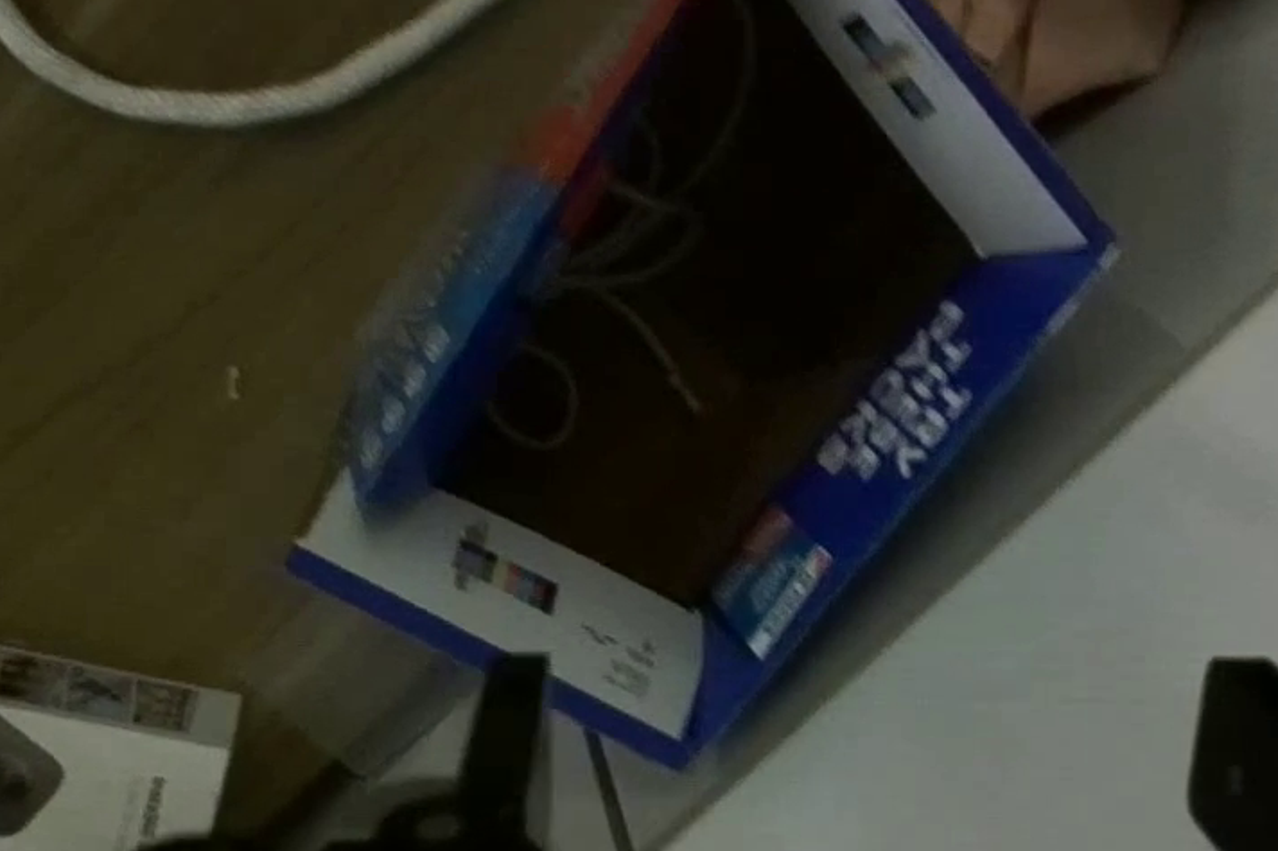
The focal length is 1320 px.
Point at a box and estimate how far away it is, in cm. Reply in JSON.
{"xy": [711, 327], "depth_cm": 65.5}
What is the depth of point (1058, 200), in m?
0.422
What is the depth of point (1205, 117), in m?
0.573
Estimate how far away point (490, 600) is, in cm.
46.9
